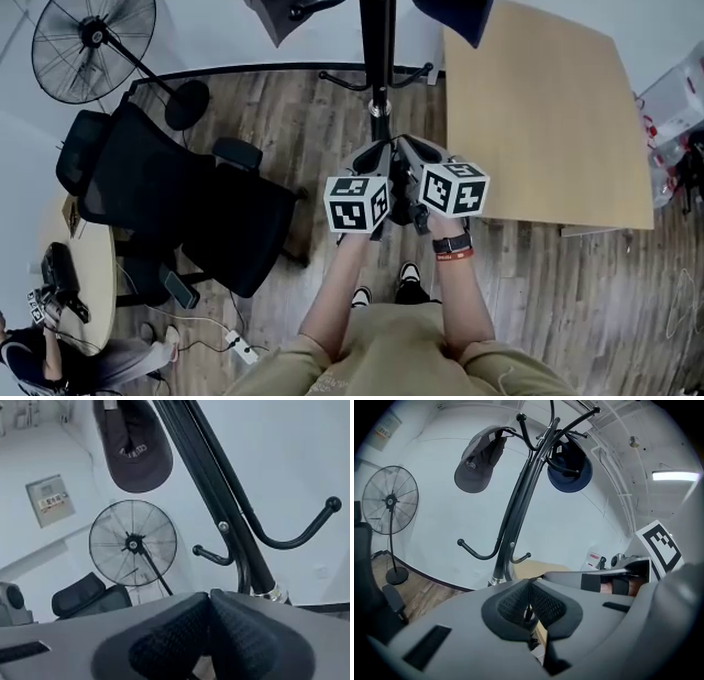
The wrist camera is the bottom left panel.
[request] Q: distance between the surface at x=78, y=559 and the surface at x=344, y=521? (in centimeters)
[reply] That's roughly 262.0cm.
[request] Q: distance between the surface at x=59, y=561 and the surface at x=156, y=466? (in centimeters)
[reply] That's roughly 225.7cm.
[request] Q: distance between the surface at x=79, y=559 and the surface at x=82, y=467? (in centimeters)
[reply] That's roughly 121.8cm.
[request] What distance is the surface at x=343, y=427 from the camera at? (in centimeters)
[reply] Its depth is about 50.2cm.
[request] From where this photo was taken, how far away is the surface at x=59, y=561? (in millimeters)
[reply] 2134mm.
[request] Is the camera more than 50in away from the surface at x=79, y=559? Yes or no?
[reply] yes
